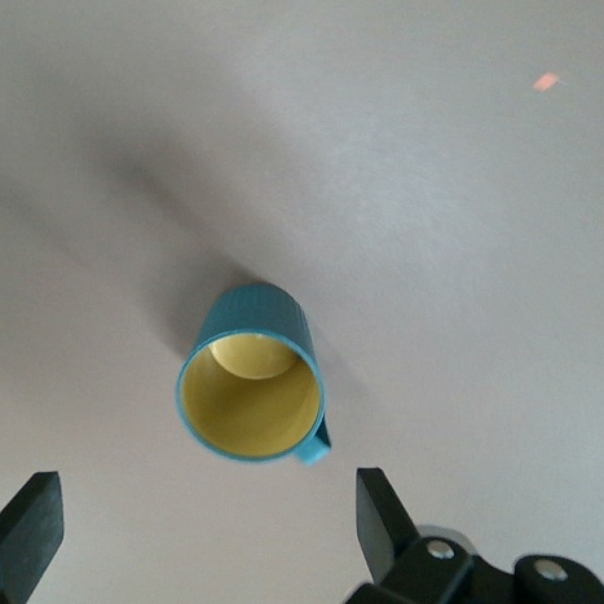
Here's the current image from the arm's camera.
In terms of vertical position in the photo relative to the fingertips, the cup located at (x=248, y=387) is further up.
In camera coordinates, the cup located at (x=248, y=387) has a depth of 0.353 m.
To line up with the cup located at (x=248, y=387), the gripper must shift right.
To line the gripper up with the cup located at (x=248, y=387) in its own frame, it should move 0.017 m to the right and 0.027 m down.
